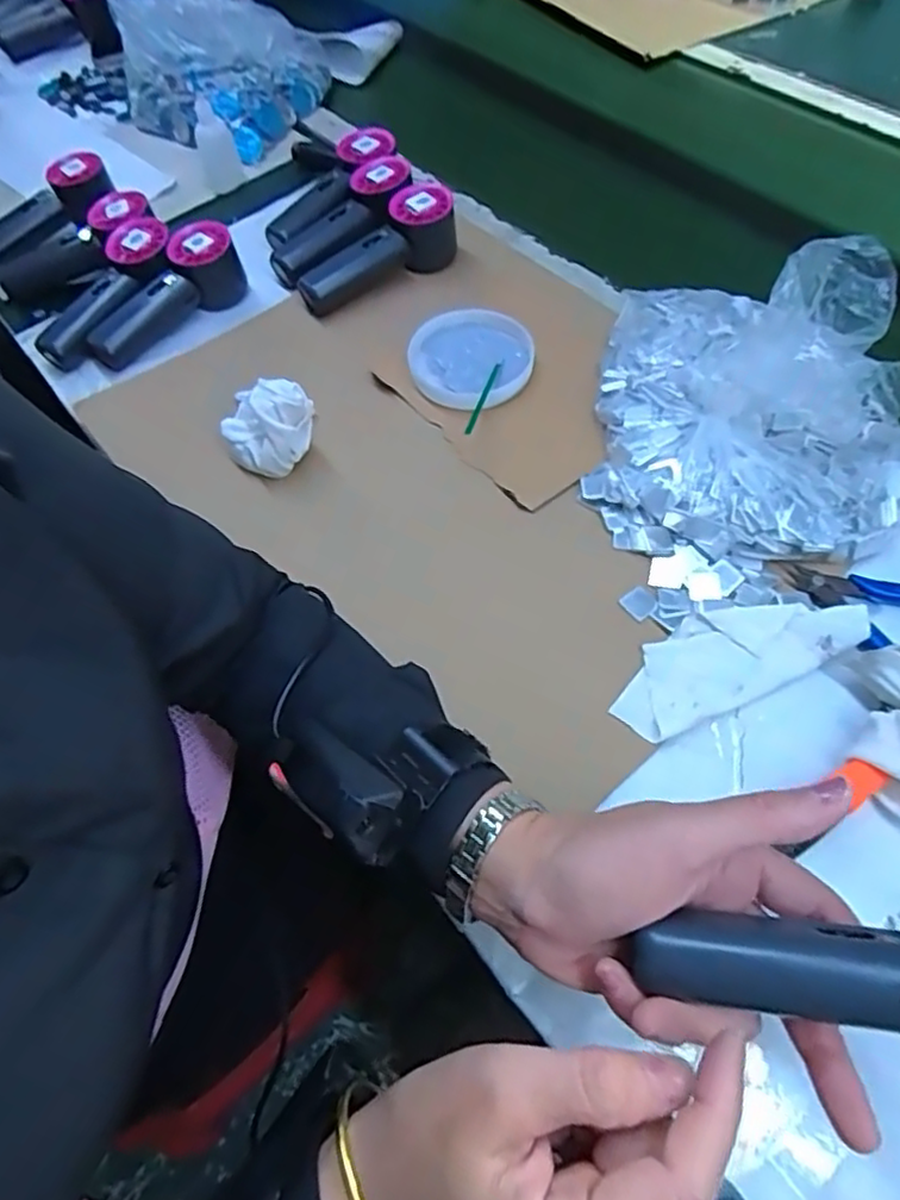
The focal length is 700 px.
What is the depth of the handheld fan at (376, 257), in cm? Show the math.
Edges: (298, 282), (455, 218)
True size ≈ 15.3 cm
Size in pixels = sqrt((455 - 298)^2 + (282 - 218)^2) = 170 px
Depth = focal length * true size / size in pixels = 700 * 15.3 / 170 = 63.0 cm
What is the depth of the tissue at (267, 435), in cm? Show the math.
Edges: (268, 378), (268, 478)
True size ≈ 7.5 cm
Size in pixels = 478 - 378 = 100 px
Depth = focal length * true size / size in pixels = 700 * 7.5 / 100 = 52.5 cm
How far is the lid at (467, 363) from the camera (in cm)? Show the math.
Edges: (407, 359), (535, 359)
True size ≈ 10.6 cm
Size in pixels = 535 - 407 = 128 px
Depth = focal length * true size / size in pixels = 700 * 10.6 / 128 = 58.0 cm
